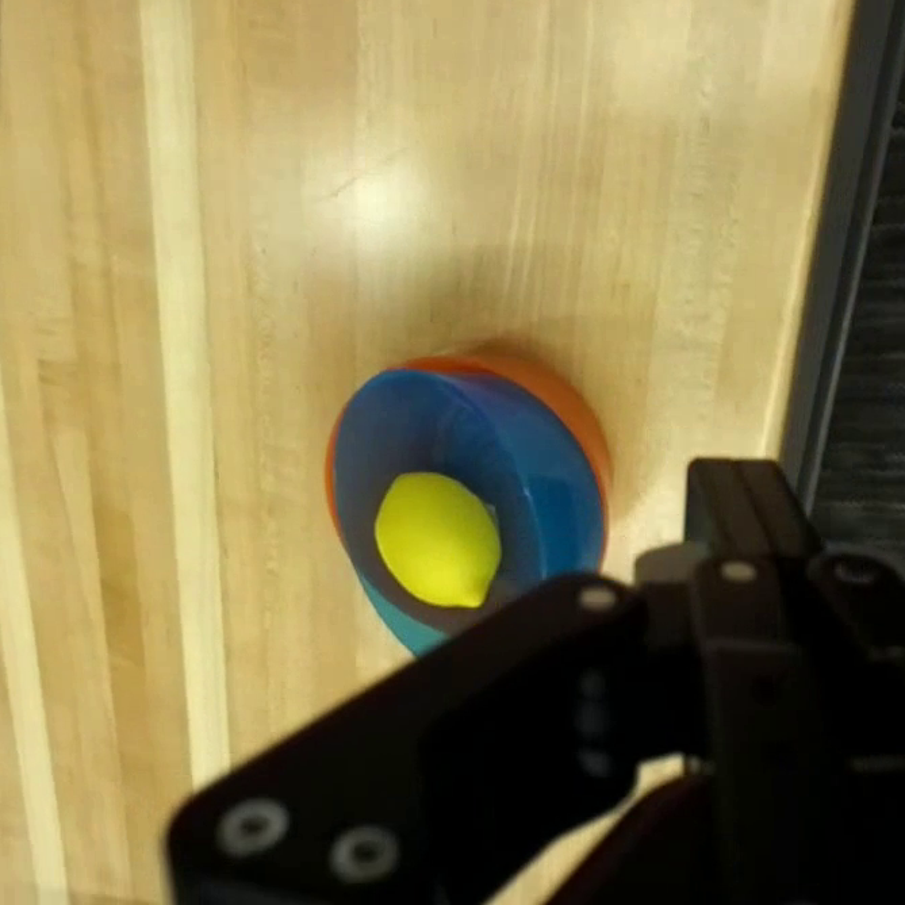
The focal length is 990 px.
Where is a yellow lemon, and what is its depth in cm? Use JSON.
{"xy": [436, 539], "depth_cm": 38.1}
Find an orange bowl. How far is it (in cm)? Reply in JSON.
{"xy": [579, 409], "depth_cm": 38.6}
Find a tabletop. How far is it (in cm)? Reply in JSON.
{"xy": [575, 175], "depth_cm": 37.5}
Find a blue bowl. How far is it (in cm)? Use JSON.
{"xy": [533, 472], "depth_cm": 33.1}
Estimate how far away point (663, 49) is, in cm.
35.0
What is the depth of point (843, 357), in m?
1.39
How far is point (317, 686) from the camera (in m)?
0.51
